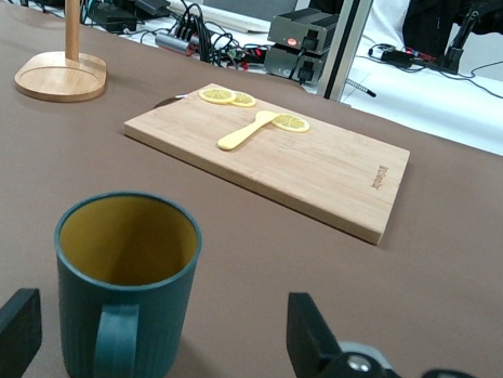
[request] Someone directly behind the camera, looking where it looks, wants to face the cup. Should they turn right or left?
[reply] Left.
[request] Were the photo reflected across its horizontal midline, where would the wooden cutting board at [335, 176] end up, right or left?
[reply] Right.
